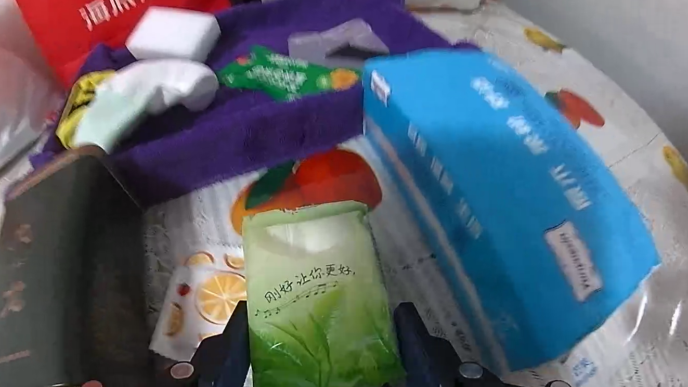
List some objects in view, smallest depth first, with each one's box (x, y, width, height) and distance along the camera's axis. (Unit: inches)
1. blue box: [364, 50, 295, 323], 3.5 in
2. green snack packet: [217, 46, 142, 55], 8.6 in
3. white small box: [126, 7, 94, 56], 8.9 in

